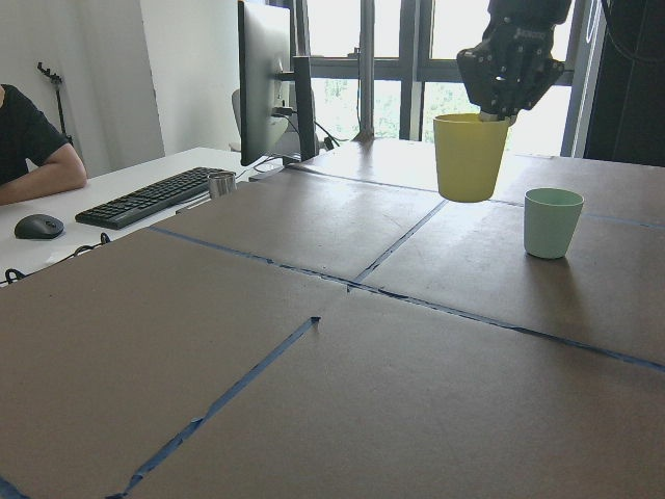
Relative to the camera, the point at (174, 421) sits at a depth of 410 mm.
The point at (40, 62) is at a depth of 2238 mm.
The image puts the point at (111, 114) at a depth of 2237 mm.
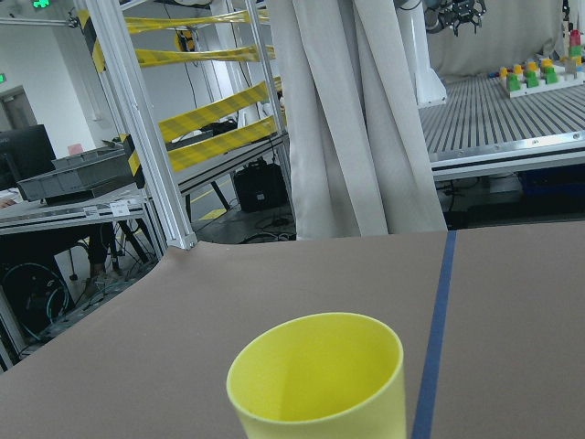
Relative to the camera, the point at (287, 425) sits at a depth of 151 mm.
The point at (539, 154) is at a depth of 963 mm.
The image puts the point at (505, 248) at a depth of 432 mm.
